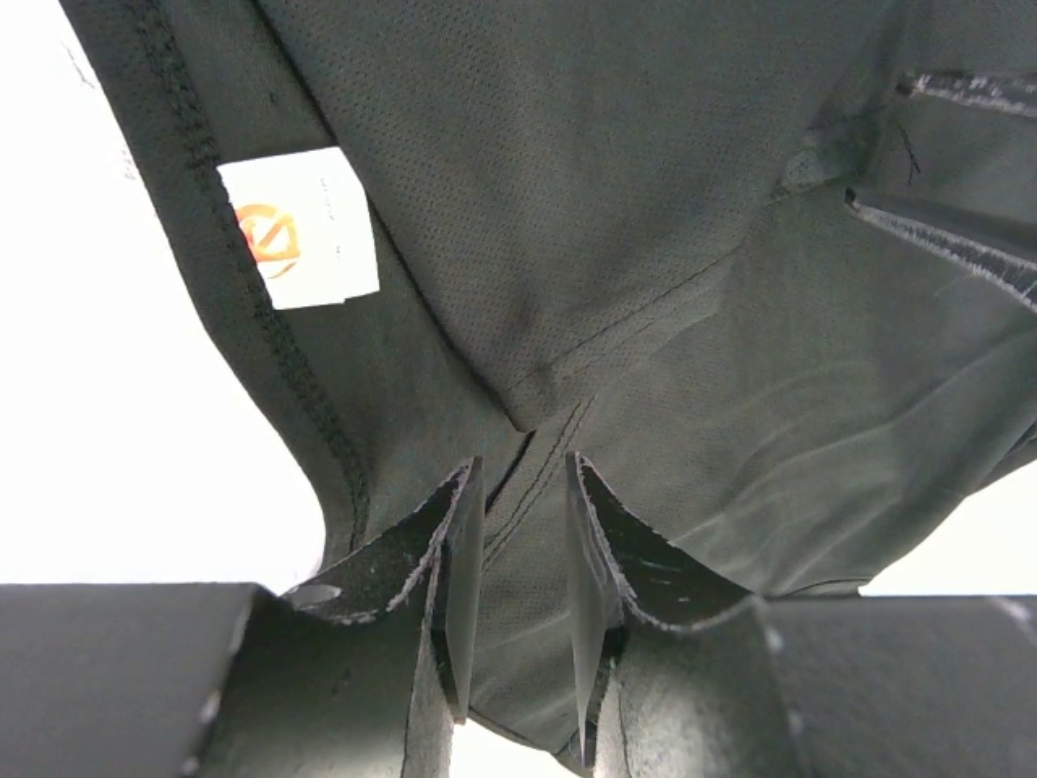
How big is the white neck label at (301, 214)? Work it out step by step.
Actual span ~ 3.1 cm
Opposite edges: (282, 156), (332, 304)
Span in the image = sqrt((332 - 282)**2 + (304 - 156)**2) = 156 px
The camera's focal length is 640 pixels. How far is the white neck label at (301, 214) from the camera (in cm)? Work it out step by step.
Distance = focal length * actual span / span in the image = 640 * 3.1 / 156 = 12.7 cm
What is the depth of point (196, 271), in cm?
12.3
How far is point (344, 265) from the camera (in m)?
0.135
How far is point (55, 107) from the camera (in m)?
0.103
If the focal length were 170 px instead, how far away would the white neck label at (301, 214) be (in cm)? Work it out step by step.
Distance = focal length * actual span / span in the image = 170 * 3.1 / 156 = 3.4 cm
